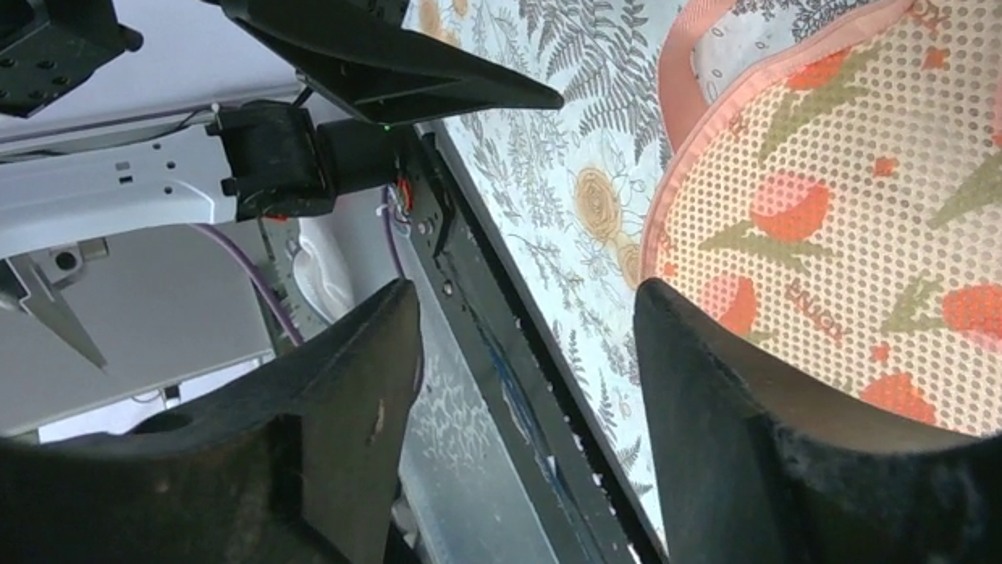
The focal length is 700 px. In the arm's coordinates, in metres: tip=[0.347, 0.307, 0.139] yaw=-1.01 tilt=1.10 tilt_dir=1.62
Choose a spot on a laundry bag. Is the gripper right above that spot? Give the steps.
Laundry bag: at (930, 215)
Spot straight below the gripper: (838, 192)
Error right in the picture ≈ 0.026 m
Error up in the picture ≈ 0.002 m
Picture right, in the arm's axes = (cos(yaw), sin(yaw)) = (cos(-1.01), sin(-1.01)) = (0.532, -0.847)
Picture up, in the arm's axes = (-sin(yaw), cos(yaw)) = (0.847, 0.532)
Move = error right × picture right + error up × picture up = 0.026 × (0.532, -0.847) + 0.002 × (0.847, 0.532) = (0.016, -0.021) m
Goal = tip + move = (0.347, 0.307) + (0.016, -0.021) = (0.363, 0.286) m
Distance to move = √(0.016² + (-0.021)²) = 0.026 m
Lined up (within 0.02 m)? 0.026 ≥ 0.02, so no
